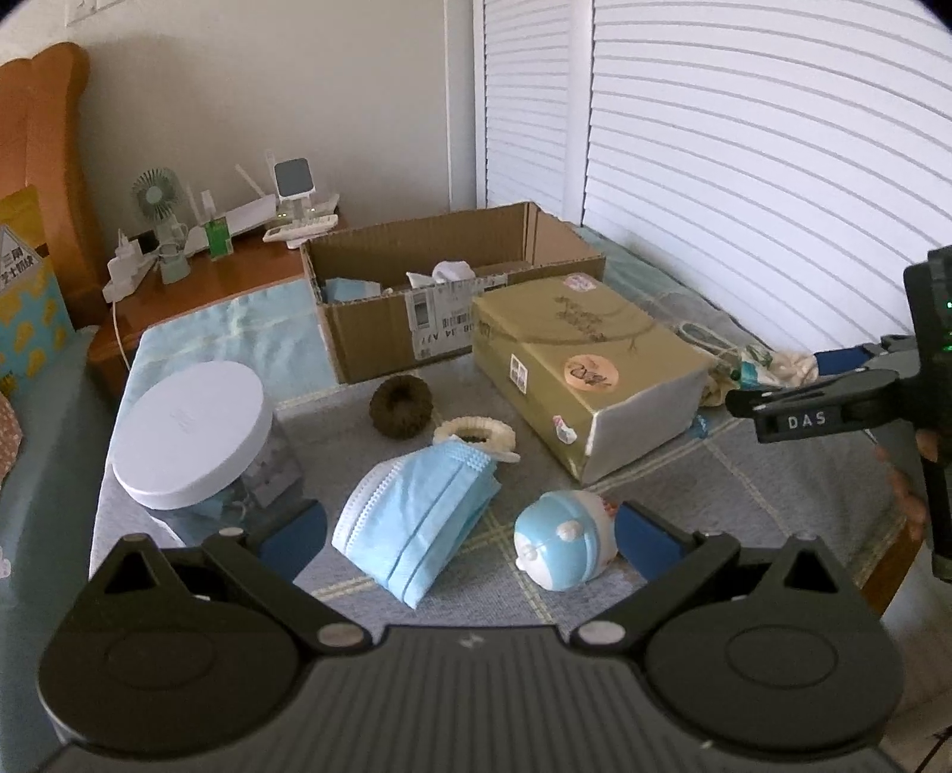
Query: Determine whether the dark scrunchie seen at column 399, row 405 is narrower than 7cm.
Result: Yes
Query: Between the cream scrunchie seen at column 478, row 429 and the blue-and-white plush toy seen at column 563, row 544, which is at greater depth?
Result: The cream scrunchie
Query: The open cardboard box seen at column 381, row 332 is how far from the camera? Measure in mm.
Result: Roughly 298mm
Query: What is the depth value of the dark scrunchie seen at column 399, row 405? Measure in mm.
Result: Roughly 292mm
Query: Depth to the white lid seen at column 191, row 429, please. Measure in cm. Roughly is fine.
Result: Roughly 19cm
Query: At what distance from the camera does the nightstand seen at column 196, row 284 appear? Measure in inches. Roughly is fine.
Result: Roughly 24in
